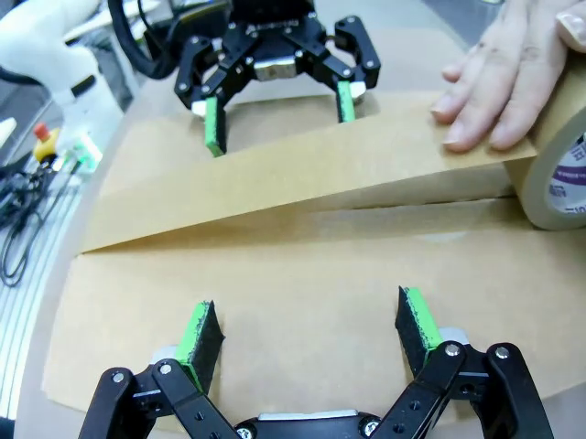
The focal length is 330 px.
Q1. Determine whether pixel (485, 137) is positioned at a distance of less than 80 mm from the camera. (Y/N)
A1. N

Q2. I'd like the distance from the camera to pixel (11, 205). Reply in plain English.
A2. The distance between the lens and pixel (11, 205) is 576 mm.

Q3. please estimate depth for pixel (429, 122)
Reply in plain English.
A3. The range from the camera to pixel (429, 122) is 207 mm.

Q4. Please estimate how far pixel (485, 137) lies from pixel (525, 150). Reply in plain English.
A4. The real-world distance between pixel (485, 137) and pixel (525, 150) is approximately 29 mm.

